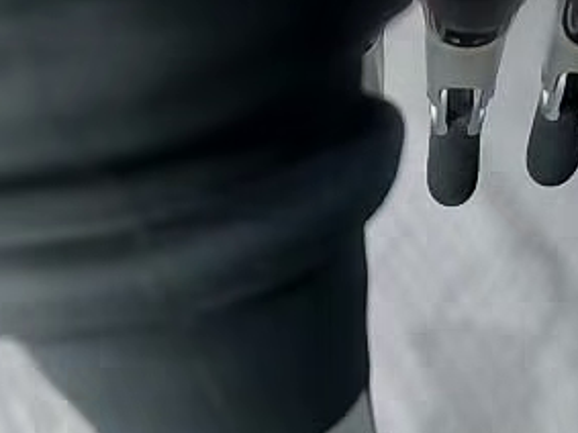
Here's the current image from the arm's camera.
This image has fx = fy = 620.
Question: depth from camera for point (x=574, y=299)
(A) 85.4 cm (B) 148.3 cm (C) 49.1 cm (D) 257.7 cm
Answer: (C)

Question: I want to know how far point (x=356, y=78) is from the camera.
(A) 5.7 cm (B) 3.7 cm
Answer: (A)

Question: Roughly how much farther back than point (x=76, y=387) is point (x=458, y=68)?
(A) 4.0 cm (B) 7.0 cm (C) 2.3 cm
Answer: (B)

